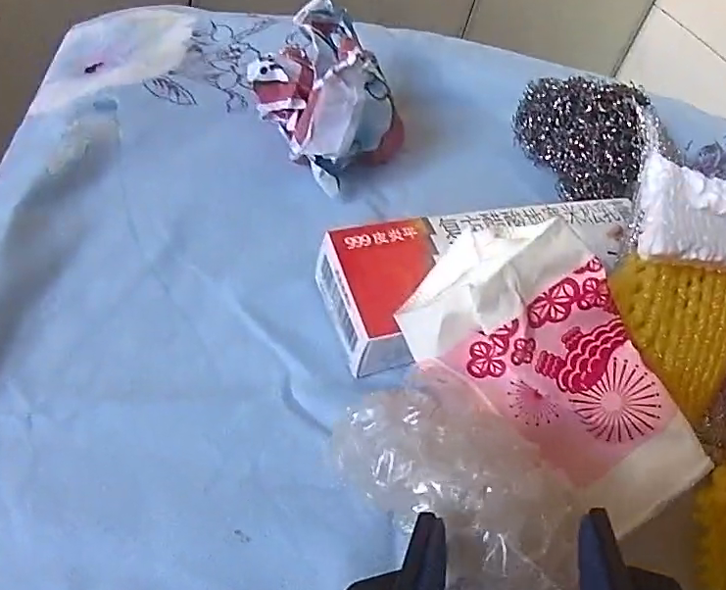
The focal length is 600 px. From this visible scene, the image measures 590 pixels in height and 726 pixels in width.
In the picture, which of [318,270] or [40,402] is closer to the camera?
[40,402]

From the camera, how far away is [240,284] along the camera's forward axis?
199 mm

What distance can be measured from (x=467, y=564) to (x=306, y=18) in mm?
198

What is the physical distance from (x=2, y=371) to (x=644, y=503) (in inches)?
7.62

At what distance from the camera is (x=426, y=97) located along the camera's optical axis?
278 mm

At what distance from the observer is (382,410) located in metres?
0.14

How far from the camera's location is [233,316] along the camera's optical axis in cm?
19.1

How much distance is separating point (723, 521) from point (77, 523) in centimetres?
17.8

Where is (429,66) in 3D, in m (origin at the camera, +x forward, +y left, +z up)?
(0.288, -0.028, 0.115)

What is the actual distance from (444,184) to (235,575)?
168mm

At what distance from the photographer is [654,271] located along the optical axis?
0.535ft

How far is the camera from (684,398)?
16.0 cm

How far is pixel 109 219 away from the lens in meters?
0.21

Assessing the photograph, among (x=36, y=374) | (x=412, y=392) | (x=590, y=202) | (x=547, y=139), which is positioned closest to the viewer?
(x=412, y=392)

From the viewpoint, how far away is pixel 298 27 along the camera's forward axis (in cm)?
21.8

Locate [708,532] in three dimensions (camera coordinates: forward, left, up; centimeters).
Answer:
(14.0, -9.5, -6.6)

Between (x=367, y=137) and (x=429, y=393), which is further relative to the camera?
(x=367, y=137)

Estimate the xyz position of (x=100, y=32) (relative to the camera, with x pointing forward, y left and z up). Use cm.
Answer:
(27.4, 14.3, 13.7)

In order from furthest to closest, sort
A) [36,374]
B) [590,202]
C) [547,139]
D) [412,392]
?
1. [547,139]
2. [590,202]
3. [36,374]
4. [412,392]

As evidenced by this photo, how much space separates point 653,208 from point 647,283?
23 mm

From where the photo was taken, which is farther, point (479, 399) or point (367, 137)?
point (367, 137)

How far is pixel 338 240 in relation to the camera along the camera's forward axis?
0.599 feet

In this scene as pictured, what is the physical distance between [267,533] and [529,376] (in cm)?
8.0
